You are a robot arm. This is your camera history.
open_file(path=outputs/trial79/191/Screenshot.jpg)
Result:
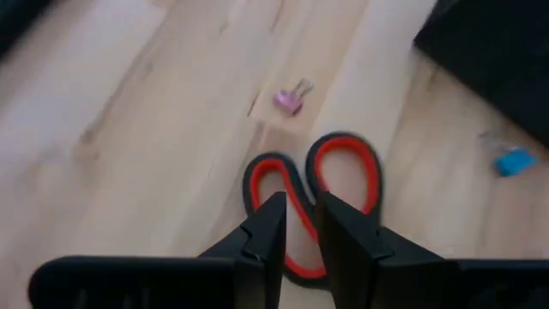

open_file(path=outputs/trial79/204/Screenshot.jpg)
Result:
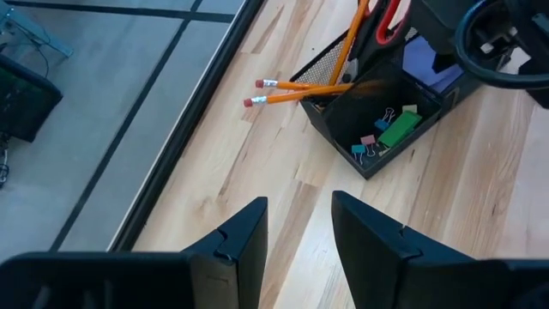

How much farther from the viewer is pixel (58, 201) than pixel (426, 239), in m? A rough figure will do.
1.72
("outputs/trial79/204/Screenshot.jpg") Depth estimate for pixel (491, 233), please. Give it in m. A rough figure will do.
0.26
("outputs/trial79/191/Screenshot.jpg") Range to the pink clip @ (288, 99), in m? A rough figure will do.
0.17
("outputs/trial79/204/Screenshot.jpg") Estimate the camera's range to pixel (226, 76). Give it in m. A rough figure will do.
0.46
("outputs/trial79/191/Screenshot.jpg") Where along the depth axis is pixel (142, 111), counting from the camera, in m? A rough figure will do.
0.17
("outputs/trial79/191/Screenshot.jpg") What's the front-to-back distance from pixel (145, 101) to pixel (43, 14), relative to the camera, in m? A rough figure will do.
0.03
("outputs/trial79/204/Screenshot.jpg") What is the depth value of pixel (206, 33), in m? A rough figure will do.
1.87
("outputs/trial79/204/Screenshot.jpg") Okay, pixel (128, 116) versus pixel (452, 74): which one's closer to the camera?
pixel (452, 74)
